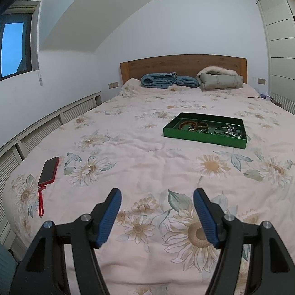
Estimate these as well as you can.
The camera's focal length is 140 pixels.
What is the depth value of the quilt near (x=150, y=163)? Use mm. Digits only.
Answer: 388
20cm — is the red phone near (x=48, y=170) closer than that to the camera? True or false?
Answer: false
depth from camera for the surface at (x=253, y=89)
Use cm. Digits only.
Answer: 120.7
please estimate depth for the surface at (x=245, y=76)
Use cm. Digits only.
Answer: 145.8
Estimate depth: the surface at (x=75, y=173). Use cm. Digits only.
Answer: 40.6
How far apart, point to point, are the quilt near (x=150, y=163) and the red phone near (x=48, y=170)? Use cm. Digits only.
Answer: 39.6
